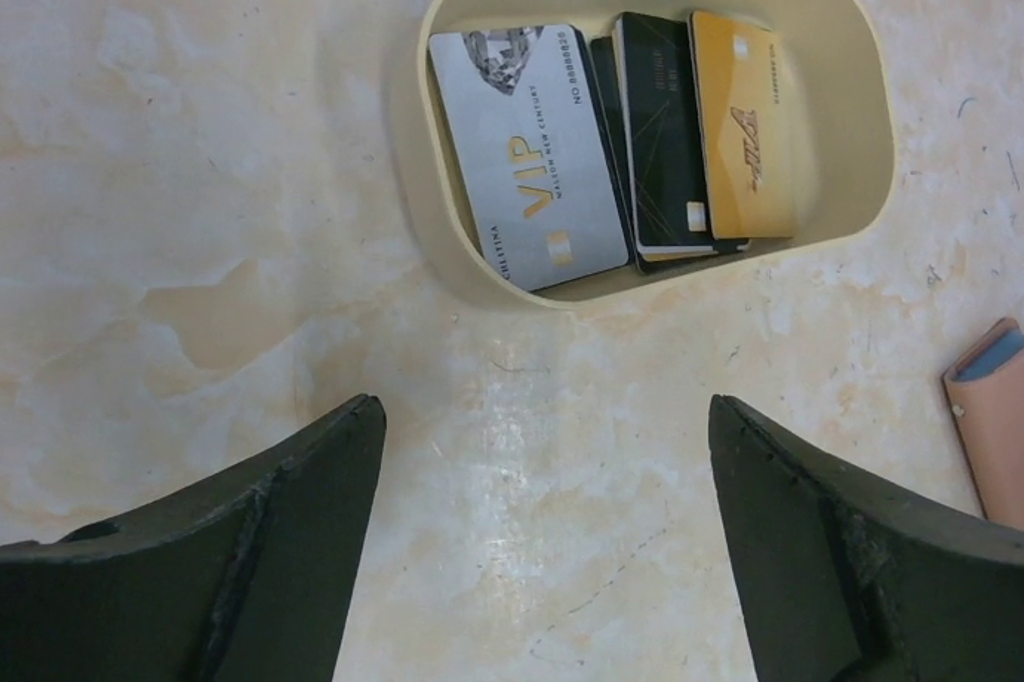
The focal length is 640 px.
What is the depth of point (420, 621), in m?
0.206
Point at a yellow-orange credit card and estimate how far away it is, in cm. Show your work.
Pixel: (735, 46)
Edge pixels: (734, 20), (755, 236)
Size in the image = √((755 − 734)² + (236 − 20)²) = 217 px
Real size ≈ 8.5 cm
Depth = focal length × real size ÷ size in the image = 640 × 8.5 ÷ 217 = 25.1 cm
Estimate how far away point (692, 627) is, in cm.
25.4
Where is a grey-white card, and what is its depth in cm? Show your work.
Pixel: (513, 73)
Edge pixels: (502, 30), (564, 280)
Size in the image = √((564 − 502)² + (280 − 30)²) = 258 px
Real size ≈ 8.5 cm
Depth = focal length × real size ÷ size in the image = 640 × 8.5 ÷ 258 = 21.1 cm
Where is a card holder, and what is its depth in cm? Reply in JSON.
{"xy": [1015, 414], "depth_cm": 31.8}
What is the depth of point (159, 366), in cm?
17.5
